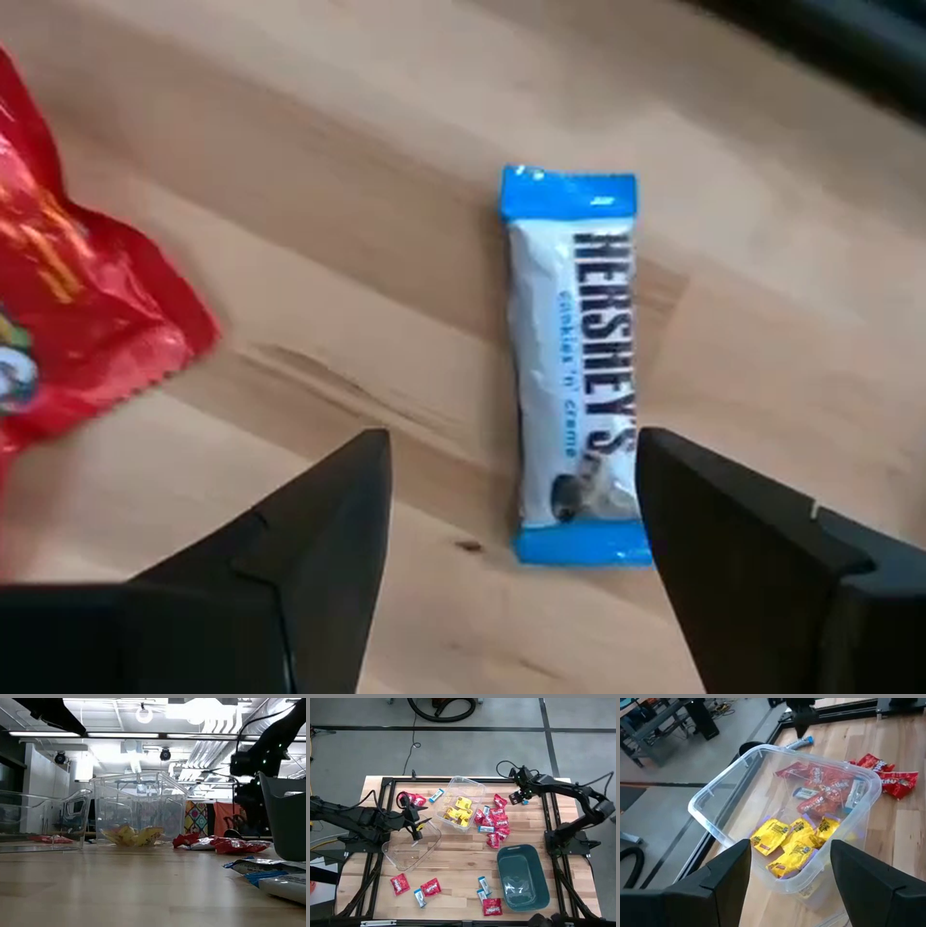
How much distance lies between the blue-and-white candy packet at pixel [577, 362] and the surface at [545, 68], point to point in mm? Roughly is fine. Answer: Roughly 74 millimeters.
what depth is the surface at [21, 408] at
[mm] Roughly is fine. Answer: Approximately 139 millimeters.
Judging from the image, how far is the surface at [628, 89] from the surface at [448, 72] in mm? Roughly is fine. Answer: Just about 45 millimeters.
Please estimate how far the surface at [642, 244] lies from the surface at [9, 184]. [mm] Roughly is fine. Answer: ~143 millimeters
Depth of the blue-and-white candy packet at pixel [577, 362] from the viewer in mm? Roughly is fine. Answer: Around 145 millimeters.
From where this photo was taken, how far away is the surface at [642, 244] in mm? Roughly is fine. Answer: Roughly 158 millimeters from the viewpoint.
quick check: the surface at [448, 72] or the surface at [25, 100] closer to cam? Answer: That's the surface at [25, 100].
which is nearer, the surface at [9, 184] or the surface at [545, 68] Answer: That would be the surface at [9, 184].
